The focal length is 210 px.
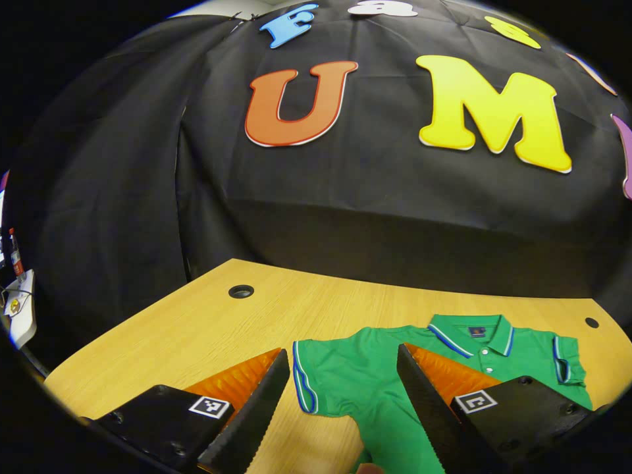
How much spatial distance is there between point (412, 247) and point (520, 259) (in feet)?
0.879

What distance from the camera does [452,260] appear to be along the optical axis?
1.228ft

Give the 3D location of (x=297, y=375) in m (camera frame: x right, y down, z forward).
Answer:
(-0.032, 0.205, 0.221)

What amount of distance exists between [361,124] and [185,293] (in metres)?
0.562

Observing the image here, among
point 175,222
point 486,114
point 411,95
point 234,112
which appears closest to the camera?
point 486,114

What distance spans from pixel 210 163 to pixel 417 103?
1.828 feet

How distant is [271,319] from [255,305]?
0.175ft

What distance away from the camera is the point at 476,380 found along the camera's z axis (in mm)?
56

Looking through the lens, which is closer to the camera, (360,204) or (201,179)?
(360,204)

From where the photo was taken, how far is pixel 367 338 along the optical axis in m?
0.284

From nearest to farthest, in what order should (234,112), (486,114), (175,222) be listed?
(486,114), (234,112), (175,222)

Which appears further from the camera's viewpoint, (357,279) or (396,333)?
(357,279)

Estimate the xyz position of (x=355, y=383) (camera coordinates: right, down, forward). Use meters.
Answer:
(0.041, 0.210, 0.202)

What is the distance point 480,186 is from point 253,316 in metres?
0.511

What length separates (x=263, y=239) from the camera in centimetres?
55.5

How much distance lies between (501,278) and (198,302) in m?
0.663

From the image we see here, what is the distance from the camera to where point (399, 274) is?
0.437m

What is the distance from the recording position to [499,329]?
231mm

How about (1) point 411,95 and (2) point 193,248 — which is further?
(2) point 193,248

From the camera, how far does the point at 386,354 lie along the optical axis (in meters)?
0.250

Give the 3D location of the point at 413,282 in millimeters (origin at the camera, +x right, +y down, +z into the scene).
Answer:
(217, 117, 429)

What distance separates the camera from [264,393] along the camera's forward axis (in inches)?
2.94

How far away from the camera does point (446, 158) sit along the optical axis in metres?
0.329
